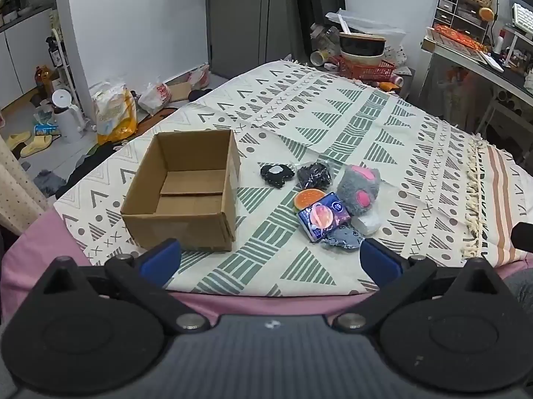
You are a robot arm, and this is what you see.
Question: Someone directly behind the camera, looking where it looks, wants to face the plush toy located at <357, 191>. Should they turn left or right?
Answer: right

Question: Suppose the cardboard box located at <182, 189> gets nudged to the right in the picture; would it end up more centred?
Answer: yes

Question: If this image were split down the middle into two tiles, which tile would hold the part of the cardboard box located at <182, 189>, right or left?
Answer: left

